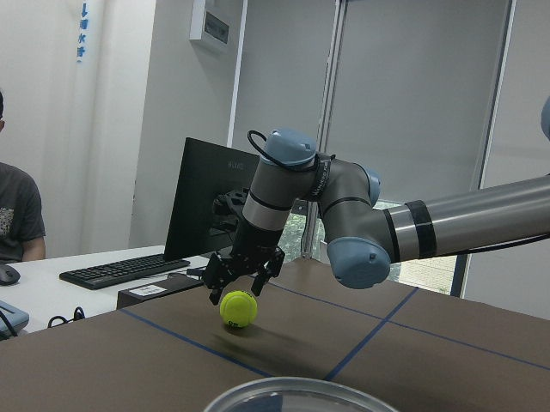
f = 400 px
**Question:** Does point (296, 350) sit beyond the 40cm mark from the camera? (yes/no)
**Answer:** Yes.

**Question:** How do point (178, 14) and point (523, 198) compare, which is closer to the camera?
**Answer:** Point (523, 198).

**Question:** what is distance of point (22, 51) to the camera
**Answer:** About 216cm.

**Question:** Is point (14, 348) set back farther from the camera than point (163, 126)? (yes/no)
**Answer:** No.

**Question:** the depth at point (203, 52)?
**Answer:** About 250cm.

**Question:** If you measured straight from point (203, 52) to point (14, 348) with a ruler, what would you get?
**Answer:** About 227cm.

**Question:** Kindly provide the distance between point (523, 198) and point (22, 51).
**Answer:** About 252cm.

